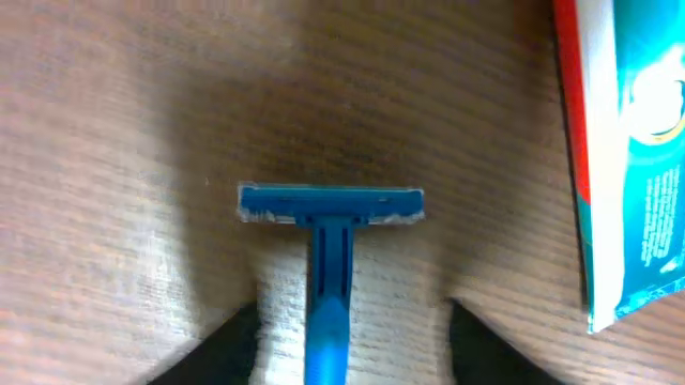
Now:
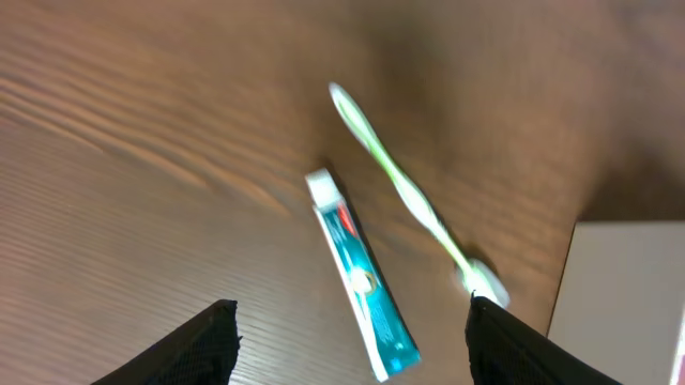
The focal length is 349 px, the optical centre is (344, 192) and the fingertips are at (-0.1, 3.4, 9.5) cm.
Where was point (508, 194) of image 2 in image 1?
out of view
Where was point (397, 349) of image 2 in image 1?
[661, 274]
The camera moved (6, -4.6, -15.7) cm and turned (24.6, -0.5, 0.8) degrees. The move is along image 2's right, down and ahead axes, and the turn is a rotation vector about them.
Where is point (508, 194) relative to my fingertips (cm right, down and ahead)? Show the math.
Match in image 1: out of view, so can't triangulate
Depth by eye ≈ 26.3 cm
Right of the camera ≈ 12.5 cm
Down from the camera ≈ 0.1 cm
From the fingertips = (right, down, depth) - fingertips = (12.5, 0.1, 26.3) - (-0.1, 3.4, 9.5) = (12.6, -3.3, 16.8) cm
Between the fingers? no
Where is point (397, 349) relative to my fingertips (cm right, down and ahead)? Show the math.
Match in image 1: (661, 274)
Lens distortion: small
Corrected for the turn = (661, 274) rotated by (-24.6, 0.5, -0.8) degrees = (743, 459)
Parallax in x = 743 - 397 = 346 px
Pixels from centre = 743 - 344 = 399 px
Depth = (focal length * move right - pixels from centre * move ahead) / parallax = (349 * 6 - 399 * (-15.7)) / 346 = (2094 - (-6264.3)) / 346 = 8358.3 / 346 = 24.2 cm
Right of the camera = (x - centre x) * depth / focal length = (397 - 344) * 24.2 / 349 = 3.7 cm
Down from the camera = (y - centre y) * depth / focal length = (349 - 192) * 24.2 / 349 = 10.9 cm
From the fingertips = (right, down, depth) - fingertips = (3.7, 10.9, 24.2) - (-0.1, 3.4, 9.5) = (3.8, 7.5, 14.7) cm
Between the fingers? no
